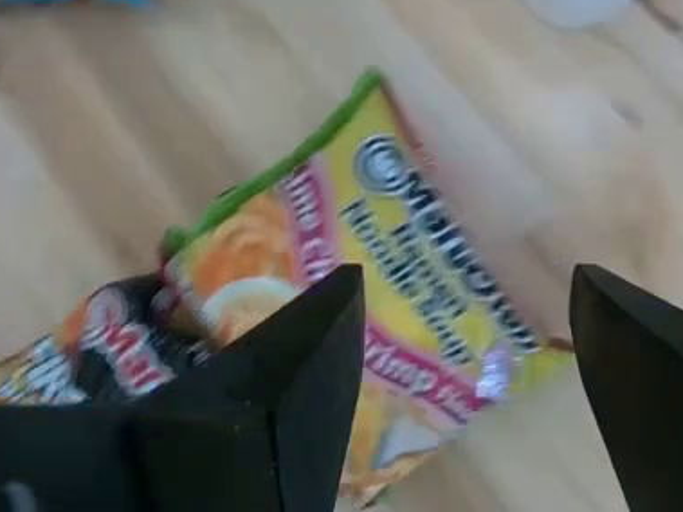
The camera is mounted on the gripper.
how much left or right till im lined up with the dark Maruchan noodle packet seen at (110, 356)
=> 127 mm to the left, approximately.
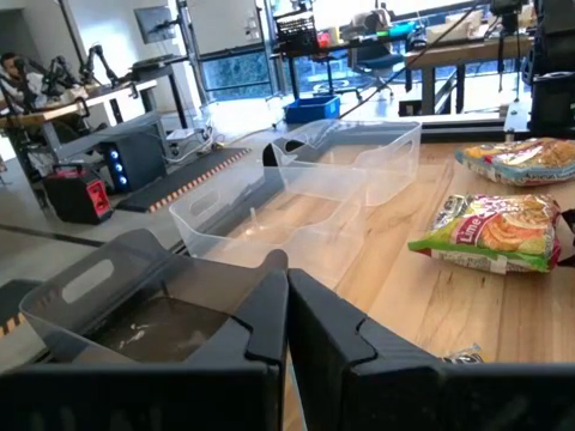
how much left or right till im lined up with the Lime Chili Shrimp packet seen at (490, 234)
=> 205 mm to the right, approximately.
